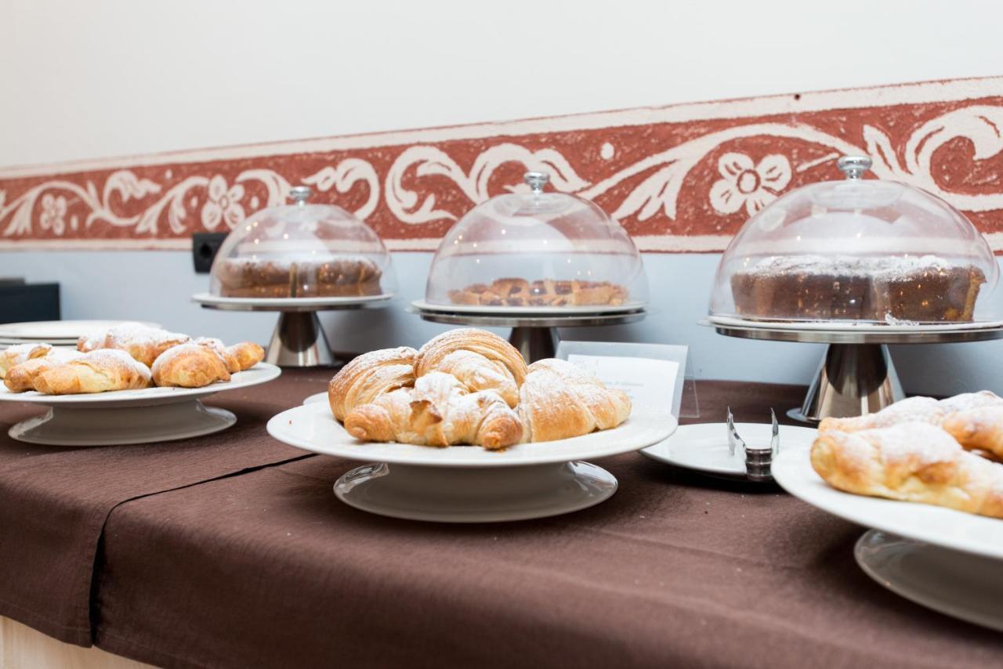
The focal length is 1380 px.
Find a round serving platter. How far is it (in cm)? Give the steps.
Location: (469, 468)
Edge pixels: (268, 429), (671, 432)
Size in the image = sqrt((671 - 268)^2 + (432 - 429)^2) = 403 px
True size: about 30.9 cm
Depth = focal length * true size / size in the image = 1380 * 30.9 / 403 = 105.8 cm
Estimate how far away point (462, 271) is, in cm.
179.7
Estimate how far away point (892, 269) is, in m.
1.408
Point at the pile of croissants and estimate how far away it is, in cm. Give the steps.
Location: (469, 394)
Edge pixels: (328, 391), (629, 400)
Size in the image = sqrt((629 - 328)^2 + (400 - 391)^2) = 301 px
True size: about 23.6 cm
Depth = focal length * true size / size in the image = 1380 * 23.6 / 301 = 108.2 cm
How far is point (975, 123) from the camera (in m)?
1.619
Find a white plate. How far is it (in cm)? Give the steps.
Location: (346, 446)
Edge pixels: (268, 430), (665, 436)
Size in the image = sqrt((665 - 268)^2 + (436 - 430)^2) = 397 px
True size: about 30.0 cm
Depth = focal length * true size / size in the image = 1380 * 30.0 / 397 = 104.3 cm
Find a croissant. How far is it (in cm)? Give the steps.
Location: (436, 416)
Edge pixels: (349, 414), (518, 418)
Size in the image = sqrt((518 - 349)^2 + (418 - 414)^2) = 169 px
True size: about 12.7 cm
Depth = focal length * true size / size in the image = 1380 * 12.7 / 169 = 103.7 cm
